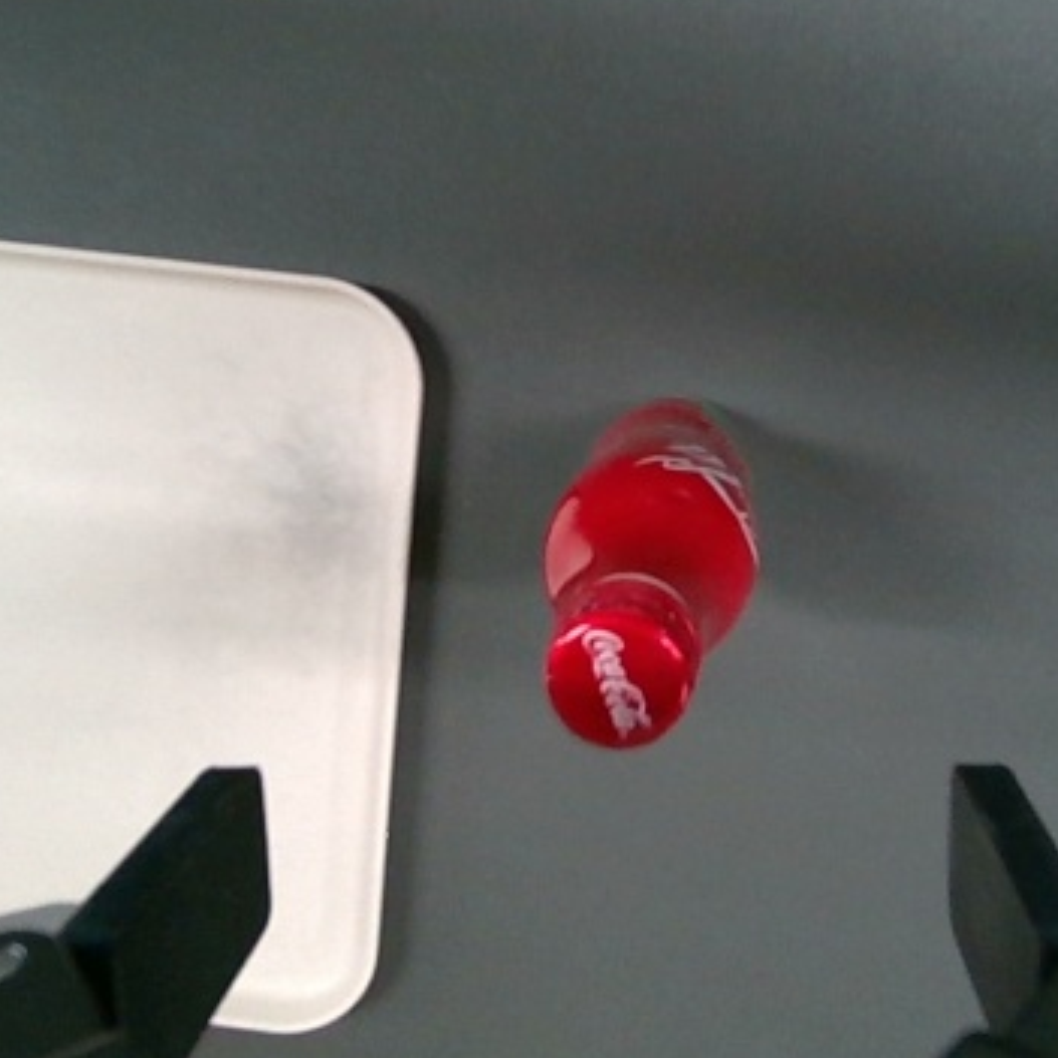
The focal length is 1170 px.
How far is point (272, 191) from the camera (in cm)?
37.8
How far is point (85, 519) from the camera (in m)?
0.39
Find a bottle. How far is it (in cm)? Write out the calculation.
Position in the image: (649, 538)
Edges: (552, 520), (730, 623)
Span in the image = √((730 − 552)² + (623 − 520)²) = 206 px
Physical span ≈ 4.6 cm
Distance from the camera = focal length × physical span ÷ span in the image = 1170 × 4.6 ÷ 206 = 26.1 cm
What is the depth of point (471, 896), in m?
0.41
